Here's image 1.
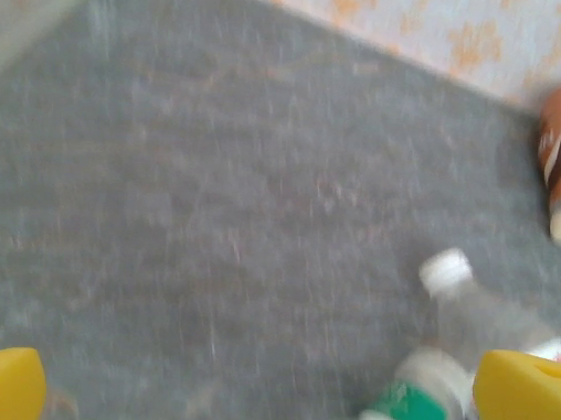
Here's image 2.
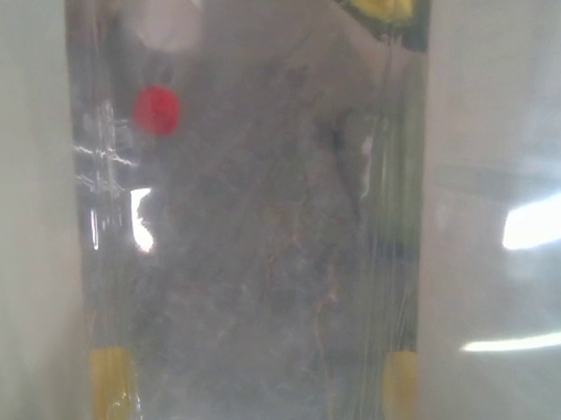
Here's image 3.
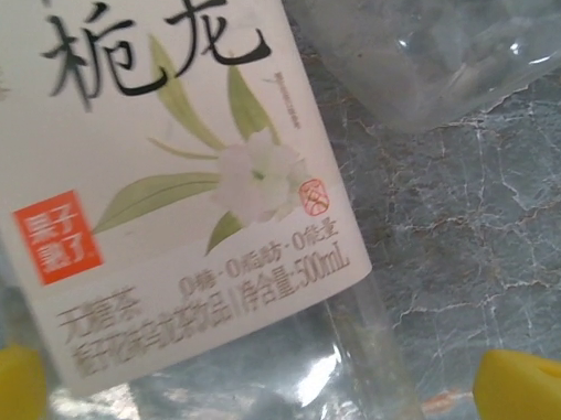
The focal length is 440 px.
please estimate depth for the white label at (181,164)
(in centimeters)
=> 7.0 centimeters from the camera.
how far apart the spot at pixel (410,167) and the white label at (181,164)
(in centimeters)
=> About 8.2 centimeters.
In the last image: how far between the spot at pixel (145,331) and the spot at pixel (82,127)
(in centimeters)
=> It comes to 3.4 centimeters.
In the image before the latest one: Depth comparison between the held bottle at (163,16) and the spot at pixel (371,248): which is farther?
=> The spot at pixel (371,248) is deeper.
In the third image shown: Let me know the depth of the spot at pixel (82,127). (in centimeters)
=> That's 6.6 centimeters.
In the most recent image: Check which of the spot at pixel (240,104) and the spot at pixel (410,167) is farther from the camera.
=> The spot at pixel (410,167) is further away.
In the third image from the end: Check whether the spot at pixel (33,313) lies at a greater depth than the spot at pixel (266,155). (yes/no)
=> No
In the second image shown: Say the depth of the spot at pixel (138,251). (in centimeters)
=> Somewhere near 28.6 centimeters.
